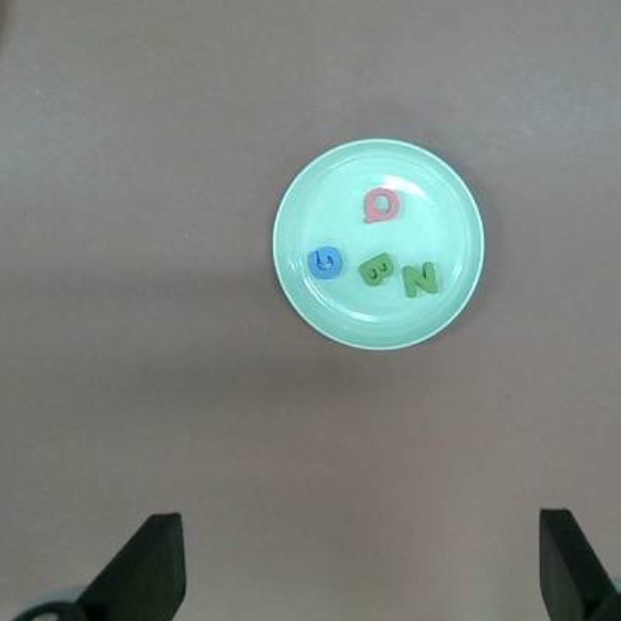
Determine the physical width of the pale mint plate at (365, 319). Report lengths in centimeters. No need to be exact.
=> 20 cm
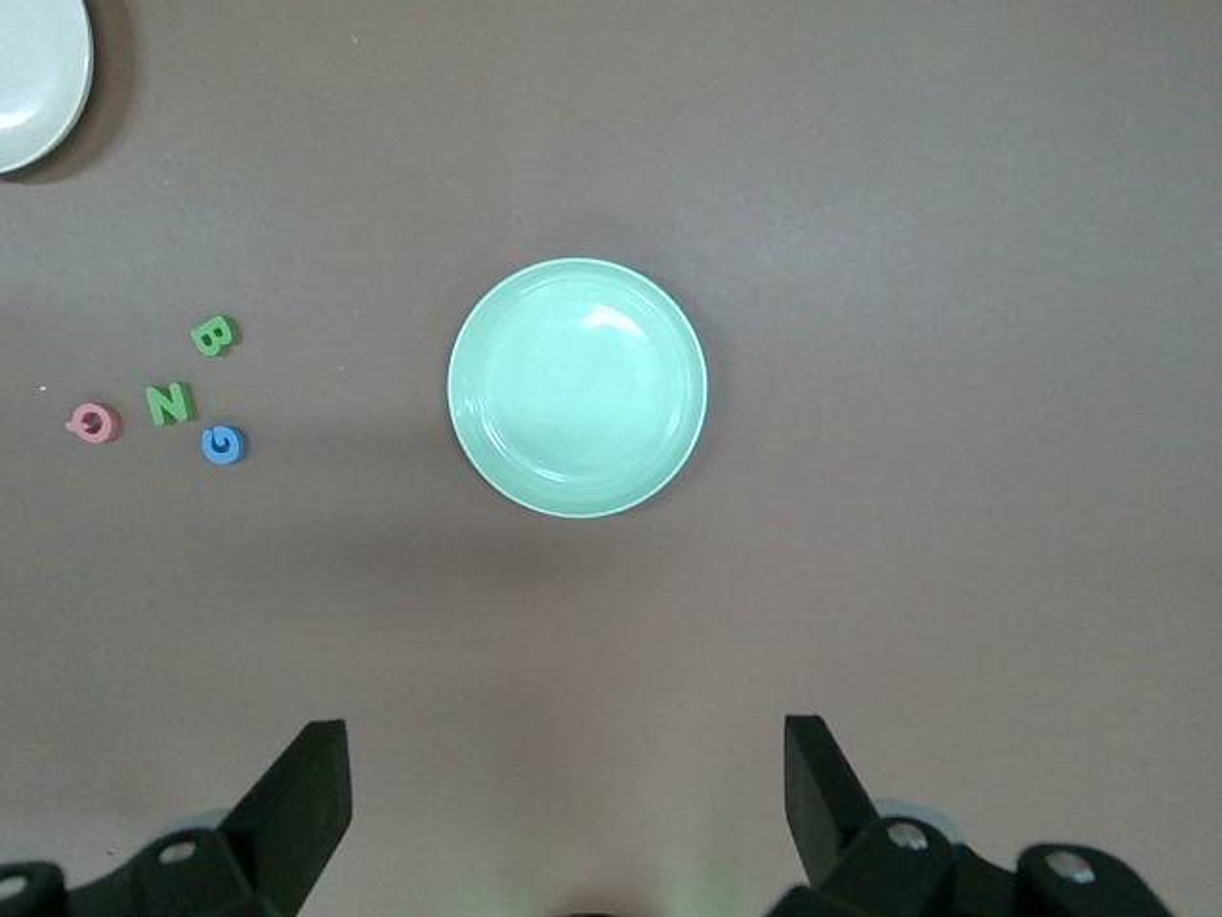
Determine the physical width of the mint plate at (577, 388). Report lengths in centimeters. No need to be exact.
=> 20 cm
